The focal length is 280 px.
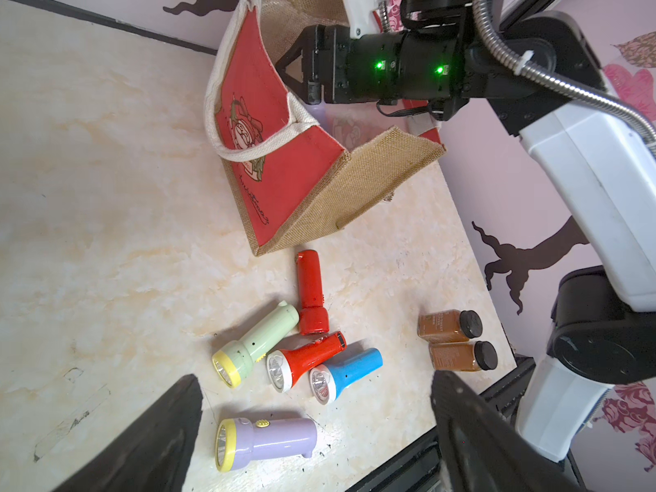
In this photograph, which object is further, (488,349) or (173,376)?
(488,349)

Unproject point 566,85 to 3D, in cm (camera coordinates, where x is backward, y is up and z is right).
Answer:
(-19.3, 10.4, 16.3)

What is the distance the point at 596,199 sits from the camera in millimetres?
229

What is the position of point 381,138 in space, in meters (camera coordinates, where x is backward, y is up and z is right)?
(-0.295, 0.109, 0.057)

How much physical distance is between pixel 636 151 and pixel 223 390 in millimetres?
447

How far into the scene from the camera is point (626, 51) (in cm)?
58.3

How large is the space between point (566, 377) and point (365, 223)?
0.364 m

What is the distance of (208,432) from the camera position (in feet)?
1.062

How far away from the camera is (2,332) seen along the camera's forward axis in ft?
0.833

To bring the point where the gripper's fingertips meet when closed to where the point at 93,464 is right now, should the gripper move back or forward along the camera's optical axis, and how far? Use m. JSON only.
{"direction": "back", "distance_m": 0.036}

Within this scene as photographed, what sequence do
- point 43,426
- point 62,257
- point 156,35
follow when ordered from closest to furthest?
point 43,426, point 62,257, point 156,35

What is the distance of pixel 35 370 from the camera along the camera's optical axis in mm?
260

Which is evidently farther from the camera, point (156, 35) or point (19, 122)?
point (156, 35)

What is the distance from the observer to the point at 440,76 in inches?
9.32

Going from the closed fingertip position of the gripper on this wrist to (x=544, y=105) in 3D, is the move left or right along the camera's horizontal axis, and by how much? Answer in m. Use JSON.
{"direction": "right", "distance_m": 0.166}

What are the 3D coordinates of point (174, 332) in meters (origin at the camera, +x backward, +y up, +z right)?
(-0.332, -0.099, -0.190)

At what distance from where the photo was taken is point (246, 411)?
1.154ft

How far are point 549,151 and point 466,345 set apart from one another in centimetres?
36.3

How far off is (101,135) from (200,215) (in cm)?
15.8

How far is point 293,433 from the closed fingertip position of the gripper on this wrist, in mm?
300

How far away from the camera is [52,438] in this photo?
25.4 centimetres

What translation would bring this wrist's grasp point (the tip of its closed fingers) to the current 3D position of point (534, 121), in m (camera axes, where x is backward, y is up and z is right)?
(-0.122, 0.138, 0.164)

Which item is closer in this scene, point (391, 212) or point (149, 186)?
point (149, 186)

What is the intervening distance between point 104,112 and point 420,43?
1.343 ft

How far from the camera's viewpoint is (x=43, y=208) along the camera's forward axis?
0.972ft

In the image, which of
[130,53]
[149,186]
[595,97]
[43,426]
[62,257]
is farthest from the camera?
[130,53]

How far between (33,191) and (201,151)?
0.666ft
